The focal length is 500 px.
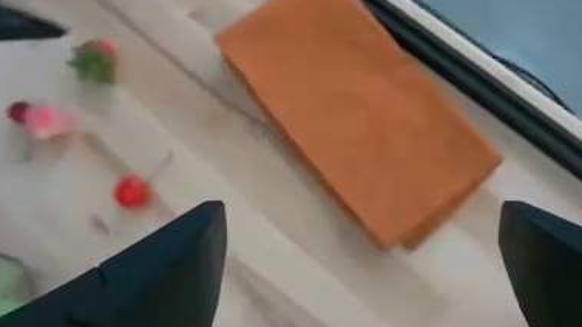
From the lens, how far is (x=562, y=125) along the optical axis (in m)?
0.38

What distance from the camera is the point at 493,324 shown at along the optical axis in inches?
14.54

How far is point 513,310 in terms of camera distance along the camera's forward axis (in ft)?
1.21

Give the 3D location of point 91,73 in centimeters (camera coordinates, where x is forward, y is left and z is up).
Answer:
(43.5, 16.7, 7.7)

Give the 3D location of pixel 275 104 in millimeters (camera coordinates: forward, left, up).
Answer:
(413, 12, 49)

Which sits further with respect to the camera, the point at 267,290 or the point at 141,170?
the point at 141,170

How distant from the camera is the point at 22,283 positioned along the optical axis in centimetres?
41.6

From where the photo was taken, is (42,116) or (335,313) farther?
(42,116)

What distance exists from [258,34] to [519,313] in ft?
0.99

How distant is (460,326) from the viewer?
14.63 inches

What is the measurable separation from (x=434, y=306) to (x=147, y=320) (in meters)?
0.34

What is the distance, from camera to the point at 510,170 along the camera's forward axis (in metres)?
0.40

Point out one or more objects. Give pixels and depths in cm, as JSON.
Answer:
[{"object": "orange cloth", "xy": [355, 107], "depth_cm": 41.0}]

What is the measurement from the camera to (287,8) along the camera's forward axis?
424mm

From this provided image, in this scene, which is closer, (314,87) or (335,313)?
(335,313)

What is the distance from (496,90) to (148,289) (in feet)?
1.26

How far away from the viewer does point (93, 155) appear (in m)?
0.44

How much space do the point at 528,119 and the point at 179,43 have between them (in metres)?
0.31
